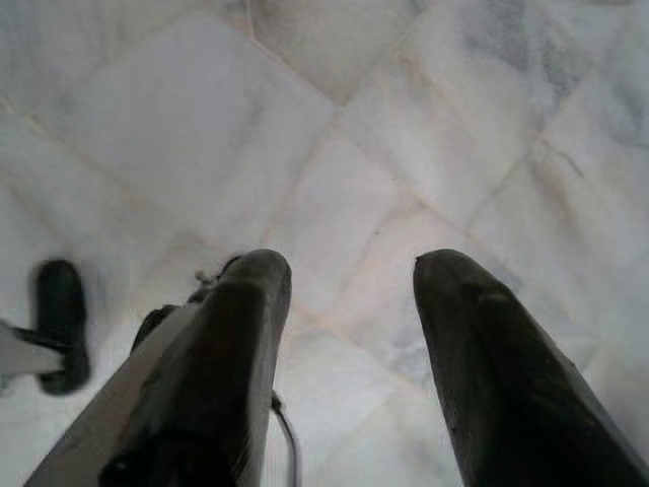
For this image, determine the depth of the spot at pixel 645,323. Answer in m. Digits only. 0.741
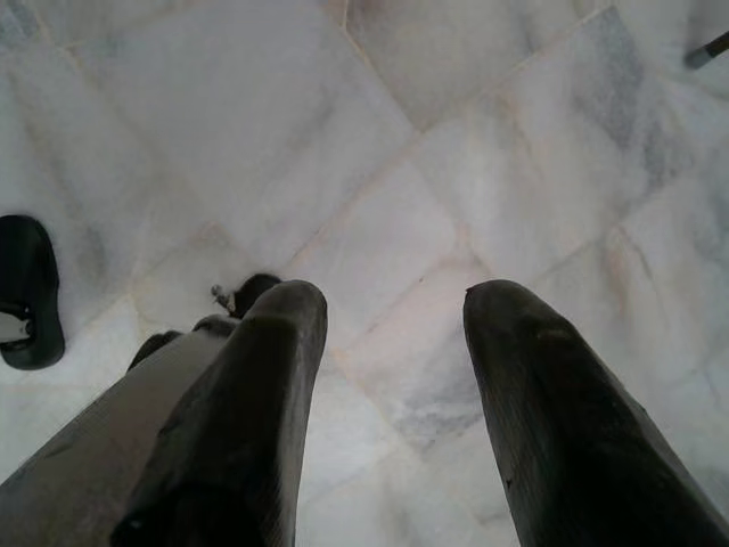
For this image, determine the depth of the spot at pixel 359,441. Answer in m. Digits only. 0.678
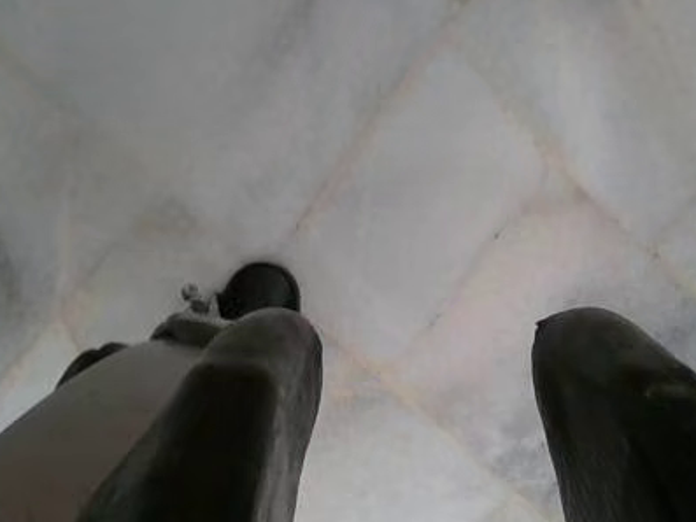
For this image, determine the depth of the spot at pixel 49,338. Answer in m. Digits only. 0.626
